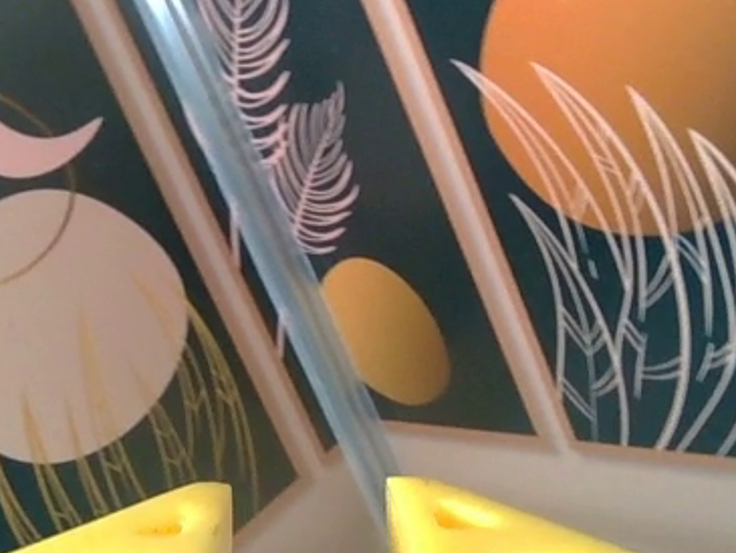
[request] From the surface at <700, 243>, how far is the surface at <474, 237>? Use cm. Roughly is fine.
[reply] around 19 centimetres
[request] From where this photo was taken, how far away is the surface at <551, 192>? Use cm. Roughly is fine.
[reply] around 64 centimetres
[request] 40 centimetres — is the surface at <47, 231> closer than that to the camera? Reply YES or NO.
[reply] NO
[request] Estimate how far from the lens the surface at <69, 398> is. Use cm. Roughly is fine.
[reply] around 73 centimetres
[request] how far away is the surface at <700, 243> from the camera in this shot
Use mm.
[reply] around 587 millimetres
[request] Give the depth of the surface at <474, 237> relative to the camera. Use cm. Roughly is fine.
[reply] around 72 centimetres
